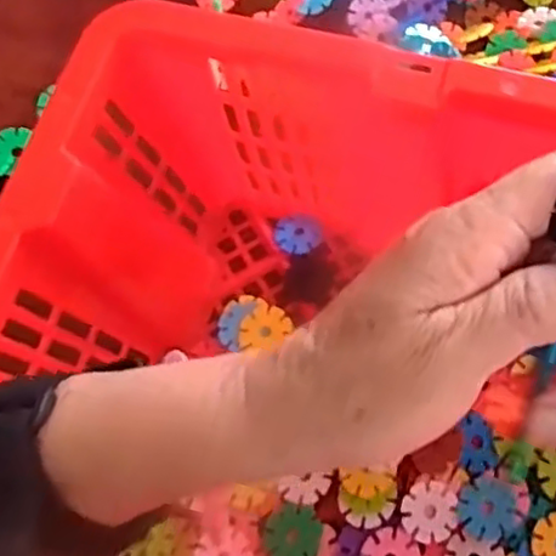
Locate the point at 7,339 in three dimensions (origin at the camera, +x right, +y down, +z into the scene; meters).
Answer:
(-0.113, 0.024, 0.366)

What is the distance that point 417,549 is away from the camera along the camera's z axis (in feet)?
1.366

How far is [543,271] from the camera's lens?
0.205m

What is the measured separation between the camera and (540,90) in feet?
1.101

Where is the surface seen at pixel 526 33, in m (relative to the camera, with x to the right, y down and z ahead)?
(0.178, -0.176, 0.502)

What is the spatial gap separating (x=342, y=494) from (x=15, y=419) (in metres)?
0.231

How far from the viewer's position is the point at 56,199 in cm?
36.2

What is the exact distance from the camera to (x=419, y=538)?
41.7 cm

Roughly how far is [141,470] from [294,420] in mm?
50

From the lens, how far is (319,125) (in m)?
0.412

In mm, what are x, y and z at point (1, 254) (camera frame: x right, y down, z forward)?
(-113, -13, 354)

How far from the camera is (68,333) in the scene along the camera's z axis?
40.4 cm

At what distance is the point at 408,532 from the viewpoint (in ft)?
1.376

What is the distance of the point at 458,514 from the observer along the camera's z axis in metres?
0.414
